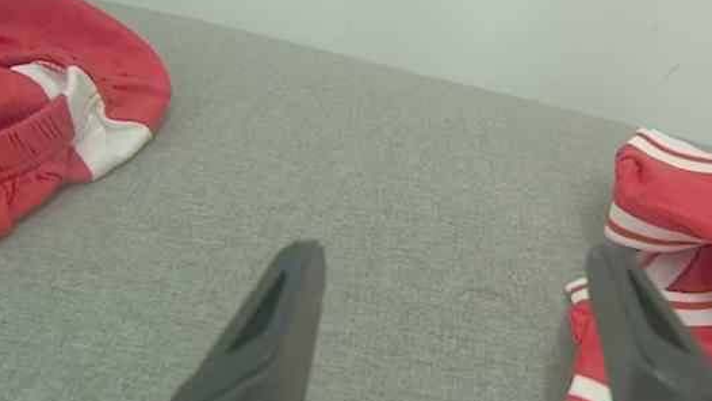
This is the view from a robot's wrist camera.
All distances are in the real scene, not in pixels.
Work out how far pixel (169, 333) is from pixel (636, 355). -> approx 17.4 cm
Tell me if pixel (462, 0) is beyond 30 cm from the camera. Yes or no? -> yes
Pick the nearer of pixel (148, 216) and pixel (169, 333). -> It's pixel (169, 333).
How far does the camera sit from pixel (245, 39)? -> About 45.2 cm.
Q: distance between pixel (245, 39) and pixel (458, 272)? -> Straight line: 26.1 cm.
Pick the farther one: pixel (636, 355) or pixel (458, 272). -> I think pixel (458, 272).
